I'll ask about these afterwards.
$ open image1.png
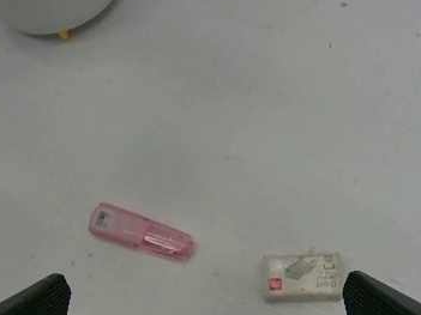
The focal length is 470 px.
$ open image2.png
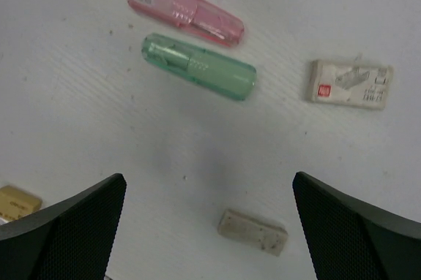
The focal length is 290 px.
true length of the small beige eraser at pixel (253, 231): 5.5 centimetres
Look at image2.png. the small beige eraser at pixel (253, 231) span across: 2.2 centimetres
